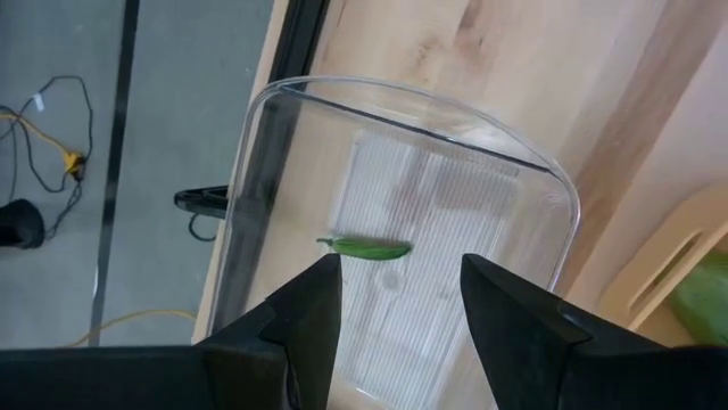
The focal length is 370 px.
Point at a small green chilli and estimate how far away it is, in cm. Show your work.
Pixel: (370, 249)
Endpoints: (328, 246), (408, 252)
Span in the image = sqrt((408 - 328)^2 + (252 - 246)^2) = 80 px
True span: about 6.2 cm
Depth = focal length * true span / span in the image = 370 * 6.2 / 80 = 28.7 cm
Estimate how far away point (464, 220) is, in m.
0.25
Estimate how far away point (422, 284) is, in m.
0.27
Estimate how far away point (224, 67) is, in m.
1.34
